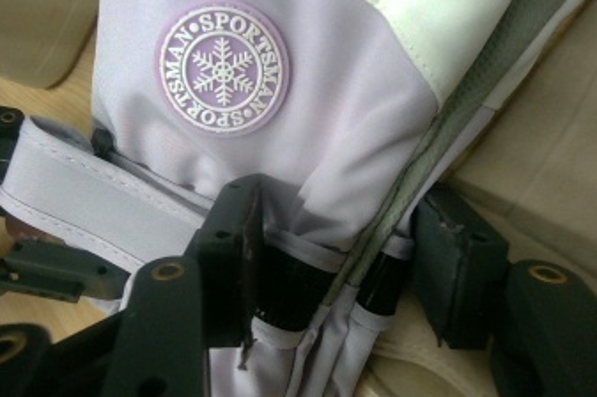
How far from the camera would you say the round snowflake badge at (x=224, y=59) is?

Depth: 8.8 cm.

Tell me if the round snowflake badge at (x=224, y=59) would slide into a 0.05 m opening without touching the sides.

Yes

